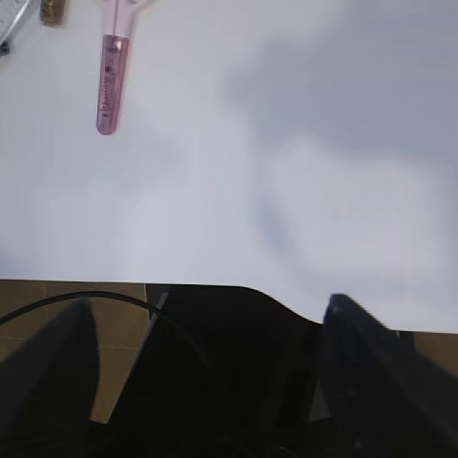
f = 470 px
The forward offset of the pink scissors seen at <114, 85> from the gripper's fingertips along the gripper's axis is 24.1 centimetres.
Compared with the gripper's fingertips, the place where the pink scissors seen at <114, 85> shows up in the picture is higher.
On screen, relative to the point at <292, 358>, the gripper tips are higher.
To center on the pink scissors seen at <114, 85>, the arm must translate left.
